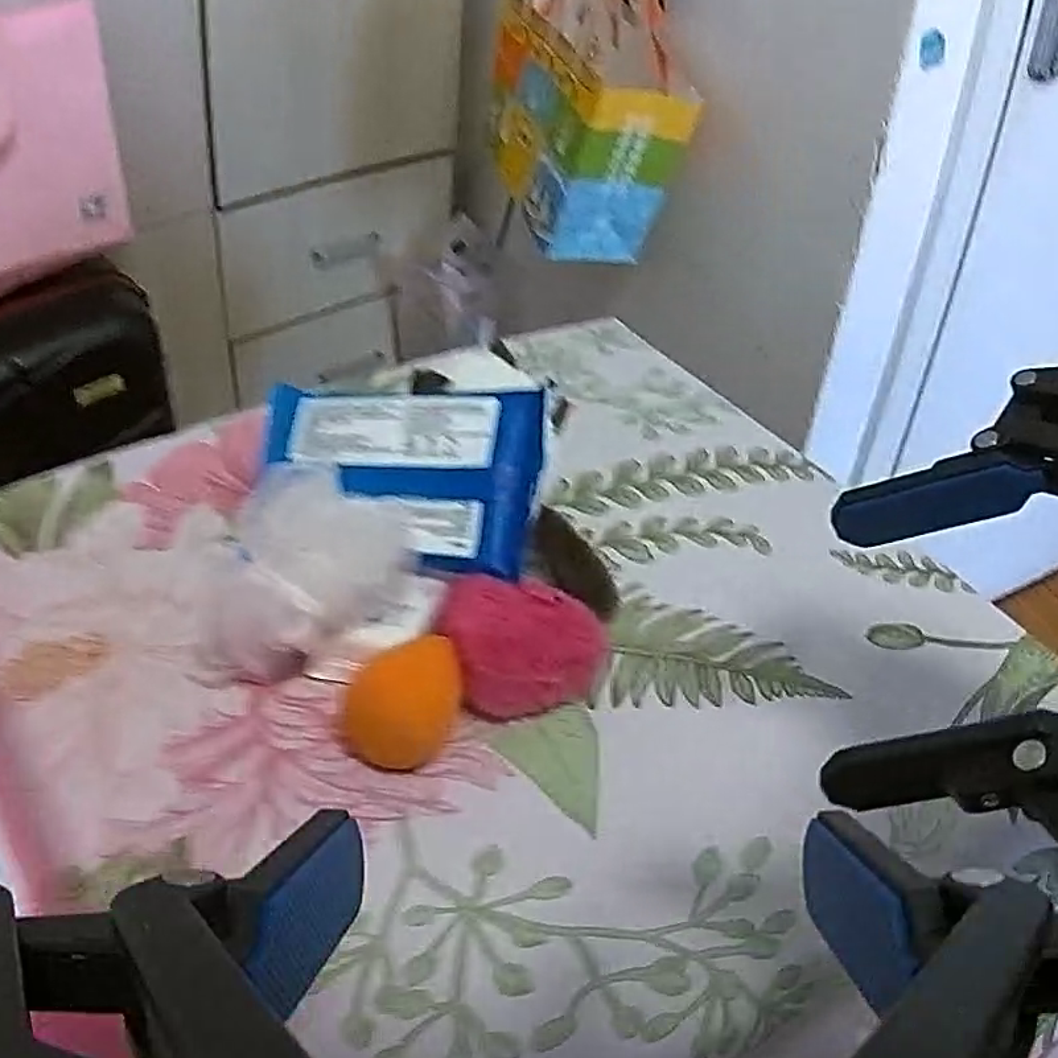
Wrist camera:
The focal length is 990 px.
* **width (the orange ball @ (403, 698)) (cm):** 4
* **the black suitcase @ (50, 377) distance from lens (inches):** 31
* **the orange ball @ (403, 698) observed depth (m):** 0.33
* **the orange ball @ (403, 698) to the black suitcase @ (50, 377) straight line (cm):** 67
